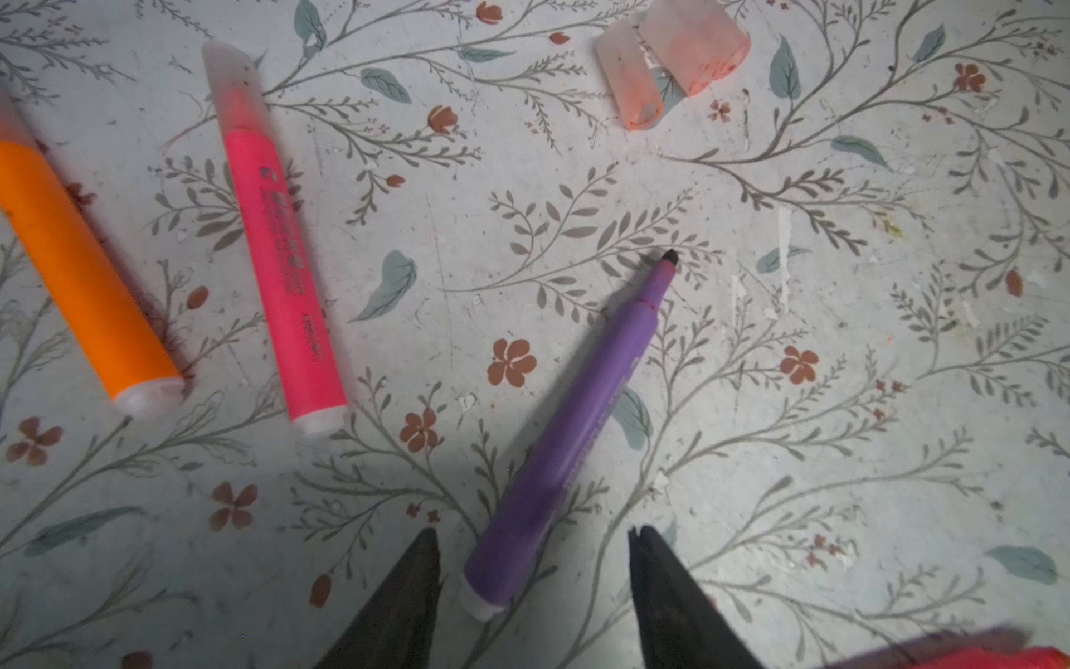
If sunlight bounced off a mirror at the orange pen near (131, 363) and landed on the purple pen near (499, 563), which way in the frame would the reflected light travel, right or left? right
If the pink pen near (314, 391) were pushed sideways until it fit snugly against the purple pen near (499, 563), which way would it travel in the photo, right or left? right
From the camera, which is not to the left of the other, the orange pen near (131, 363) or the pink pen near (314, 391)? the pink pen
